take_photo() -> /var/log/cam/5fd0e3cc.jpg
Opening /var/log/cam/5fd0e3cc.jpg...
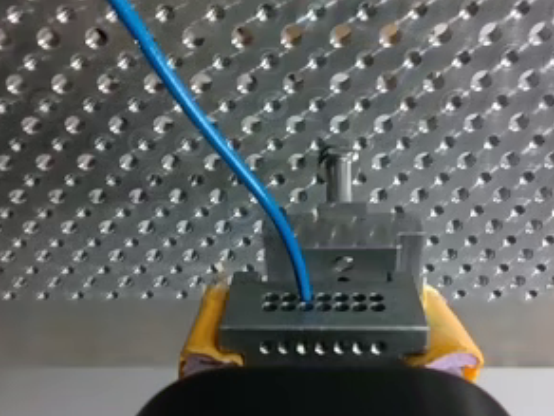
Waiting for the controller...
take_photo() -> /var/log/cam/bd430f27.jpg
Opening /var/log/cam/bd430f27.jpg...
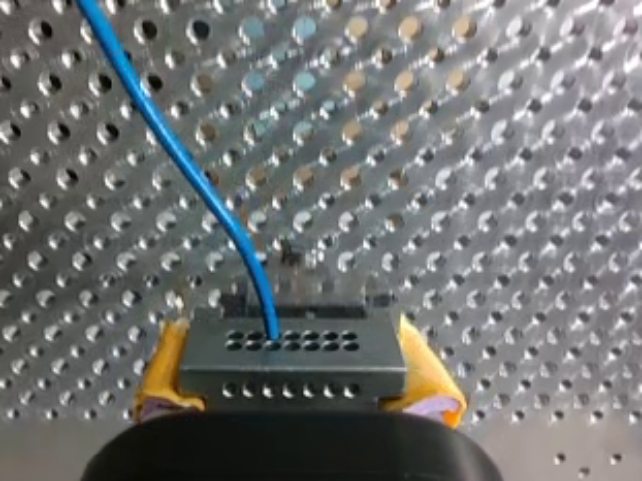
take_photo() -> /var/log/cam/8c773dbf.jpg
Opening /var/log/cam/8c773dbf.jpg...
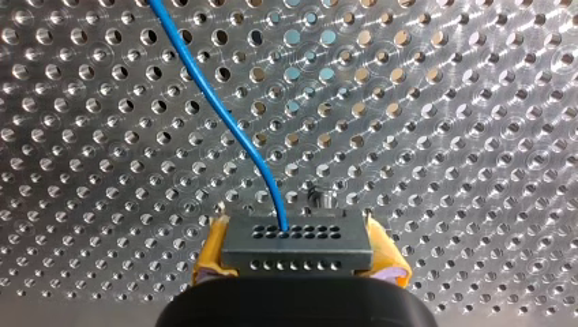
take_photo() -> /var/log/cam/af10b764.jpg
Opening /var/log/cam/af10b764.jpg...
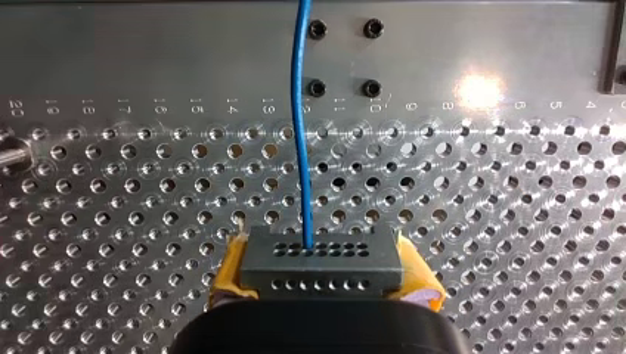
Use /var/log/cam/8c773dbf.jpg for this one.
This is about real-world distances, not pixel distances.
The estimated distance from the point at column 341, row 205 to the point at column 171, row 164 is 116 millimeters.
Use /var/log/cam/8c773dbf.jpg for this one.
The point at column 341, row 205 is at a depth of 274 millimeters.
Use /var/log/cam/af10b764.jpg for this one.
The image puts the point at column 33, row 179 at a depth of 259 millimeters.
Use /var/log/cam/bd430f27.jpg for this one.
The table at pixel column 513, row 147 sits 263 millimeters from the camera.
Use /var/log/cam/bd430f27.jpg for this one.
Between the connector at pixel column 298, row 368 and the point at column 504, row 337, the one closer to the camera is the connector at pixel column 298, row 368.
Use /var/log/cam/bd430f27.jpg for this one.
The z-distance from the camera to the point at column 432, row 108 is 253 millimeters.
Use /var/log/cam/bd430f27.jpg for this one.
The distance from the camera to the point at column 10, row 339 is 295 millimeters.
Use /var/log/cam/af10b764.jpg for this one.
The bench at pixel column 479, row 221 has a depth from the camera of 268 millimeters.
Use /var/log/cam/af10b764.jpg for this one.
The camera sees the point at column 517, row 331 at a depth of 287 millimeters.
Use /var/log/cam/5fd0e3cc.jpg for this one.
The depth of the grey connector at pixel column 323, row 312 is 113 millimeters.
